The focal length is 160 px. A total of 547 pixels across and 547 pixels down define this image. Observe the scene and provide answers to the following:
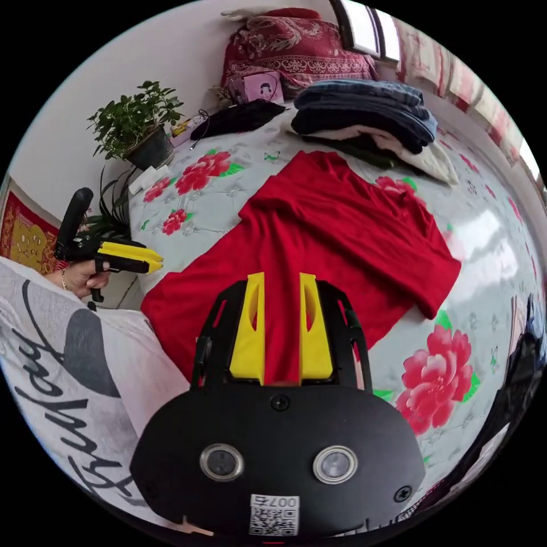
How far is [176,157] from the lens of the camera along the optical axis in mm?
502

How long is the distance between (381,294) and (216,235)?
0.32 meters

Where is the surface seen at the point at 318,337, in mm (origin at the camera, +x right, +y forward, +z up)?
(21, 73, -27)

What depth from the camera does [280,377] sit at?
0.664 ft

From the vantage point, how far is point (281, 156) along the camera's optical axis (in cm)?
35.5

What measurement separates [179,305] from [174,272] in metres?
0.07

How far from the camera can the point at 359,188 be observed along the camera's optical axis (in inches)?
10.96

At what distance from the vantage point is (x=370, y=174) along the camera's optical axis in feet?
0.97

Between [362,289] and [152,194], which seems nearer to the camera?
[362,289]

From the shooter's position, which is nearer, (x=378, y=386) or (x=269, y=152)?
(x=378, y=386)

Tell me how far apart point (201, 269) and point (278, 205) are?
18.5 cm

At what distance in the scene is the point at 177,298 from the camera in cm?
26.7

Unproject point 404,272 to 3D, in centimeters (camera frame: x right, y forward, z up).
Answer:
(20.8, 20.6, 1.2)

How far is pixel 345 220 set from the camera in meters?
0.25

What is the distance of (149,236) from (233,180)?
0.923 feet

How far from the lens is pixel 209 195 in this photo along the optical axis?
0.35 meters

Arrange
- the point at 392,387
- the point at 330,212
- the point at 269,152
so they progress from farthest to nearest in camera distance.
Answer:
the point at 269,152, the point at 330,212, the point at 392,387

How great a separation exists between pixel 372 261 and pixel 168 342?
0.38m

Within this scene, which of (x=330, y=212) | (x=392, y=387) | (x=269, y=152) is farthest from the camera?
(x=269, y=152)

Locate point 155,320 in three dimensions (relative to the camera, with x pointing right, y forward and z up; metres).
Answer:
(-0.240, 0.265, -0.081)

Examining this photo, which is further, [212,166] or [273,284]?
[212,166]

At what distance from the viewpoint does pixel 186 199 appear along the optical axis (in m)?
0.38

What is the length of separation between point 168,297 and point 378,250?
0.39m
